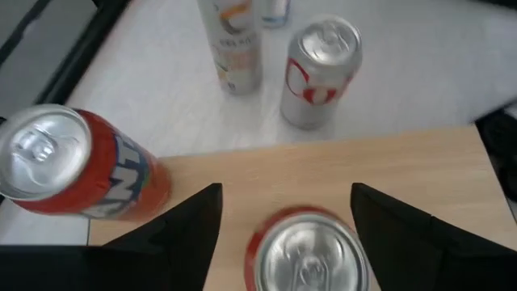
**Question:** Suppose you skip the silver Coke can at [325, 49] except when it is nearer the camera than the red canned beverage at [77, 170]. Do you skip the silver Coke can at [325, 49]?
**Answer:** yes

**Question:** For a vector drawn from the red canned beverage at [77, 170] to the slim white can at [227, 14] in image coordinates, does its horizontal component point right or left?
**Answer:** right

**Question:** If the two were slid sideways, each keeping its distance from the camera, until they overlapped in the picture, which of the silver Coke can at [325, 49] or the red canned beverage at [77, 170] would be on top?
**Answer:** the red canned beverage

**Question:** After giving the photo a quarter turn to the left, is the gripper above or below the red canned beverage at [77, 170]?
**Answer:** above

